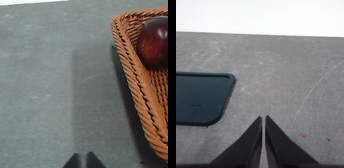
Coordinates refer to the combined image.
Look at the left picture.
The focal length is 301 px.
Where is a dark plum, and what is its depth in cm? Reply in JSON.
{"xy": [162, 41], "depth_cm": 35.4}
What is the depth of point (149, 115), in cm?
23.5
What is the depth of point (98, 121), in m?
0.324
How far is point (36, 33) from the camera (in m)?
0.546
